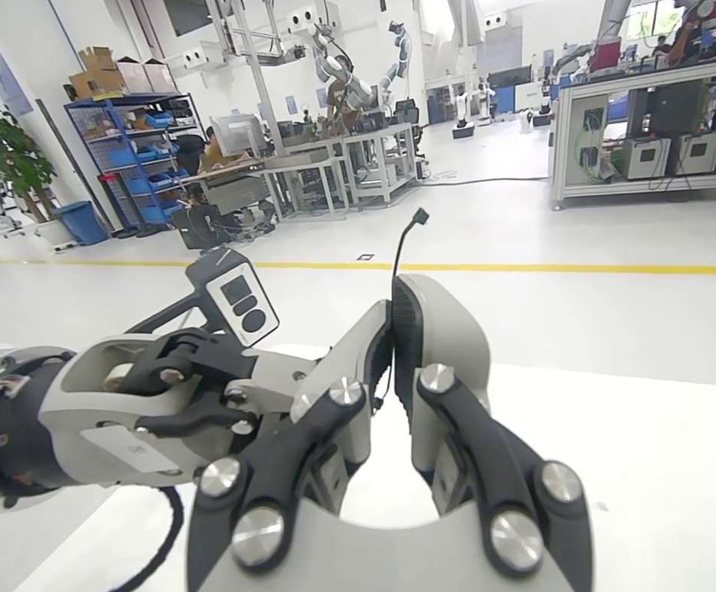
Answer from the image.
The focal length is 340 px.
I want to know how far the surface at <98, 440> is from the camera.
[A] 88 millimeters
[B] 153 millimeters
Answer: B
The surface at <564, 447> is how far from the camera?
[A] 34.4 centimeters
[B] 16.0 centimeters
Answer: A
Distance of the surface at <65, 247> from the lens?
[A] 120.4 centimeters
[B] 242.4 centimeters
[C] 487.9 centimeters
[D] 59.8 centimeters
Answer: C
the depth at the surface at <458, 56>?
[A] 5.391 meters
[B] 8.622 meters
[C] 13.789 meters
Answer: A
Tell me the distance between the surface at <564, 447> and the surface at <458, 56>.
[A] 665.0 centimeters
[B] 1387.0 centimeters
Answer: A
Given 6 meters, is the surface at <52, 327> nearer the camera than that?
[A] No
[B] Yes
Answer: B
